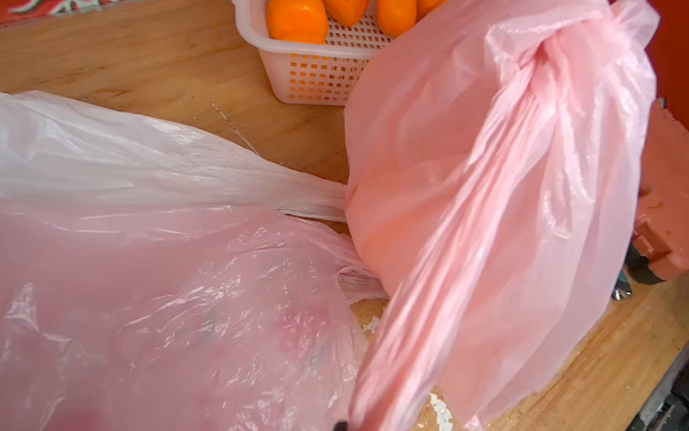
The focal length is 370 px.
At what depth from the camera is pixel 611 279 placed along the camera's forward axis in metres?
0.12

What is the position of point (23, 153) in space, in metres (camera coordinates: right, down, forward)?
(-0.233, -0.041, 0.278)

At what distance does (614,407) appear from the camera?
341mm

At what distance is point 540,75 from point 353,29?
1.603 ft

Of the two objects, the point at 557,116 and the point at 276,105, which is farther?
the point at 276,105

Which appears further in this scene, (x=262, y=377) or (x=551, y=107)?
(x=262, y=377)

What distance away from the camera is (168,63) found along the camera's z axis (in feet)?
1.51

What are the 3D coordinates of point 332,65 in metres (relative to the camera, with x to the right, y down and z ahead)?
(-0.011, -0.144, 0.384)

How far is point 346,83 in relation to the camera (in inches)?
16.40

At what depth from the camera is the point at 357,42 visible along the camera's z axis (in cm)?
53.1

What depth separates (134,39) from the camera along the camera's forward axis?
0.47 metres

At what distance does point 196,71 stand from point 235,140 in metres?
0.11

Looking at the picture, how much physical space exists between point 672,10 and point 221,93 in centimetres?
69.1

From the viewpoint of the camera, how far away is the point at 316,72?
1.297ft

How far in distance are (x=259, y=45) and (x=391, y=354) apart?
0.33 meters

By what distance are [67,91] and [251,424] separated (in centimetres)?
38.9

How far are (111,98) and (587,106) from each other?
1.534 ft

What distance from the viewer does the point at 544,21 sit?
0.11m

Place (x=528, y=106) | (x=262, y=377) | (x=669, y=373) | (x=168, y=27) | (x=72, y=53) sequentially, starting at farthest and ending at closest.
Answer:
(x=168, y=27), (x=72, y=53), (x=669, y=373), (x=262, y=377), (x=528, y=106)

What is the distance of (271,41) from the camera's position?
0.35 meters

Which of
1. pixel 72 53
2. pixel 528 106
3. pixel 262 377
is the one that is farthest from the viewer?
pixel 72 53

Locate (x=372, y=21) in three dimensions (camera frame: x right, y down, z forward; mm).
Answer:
(44, -271, 560)

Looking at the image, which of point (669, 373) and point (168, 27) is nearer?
point (669, 373)
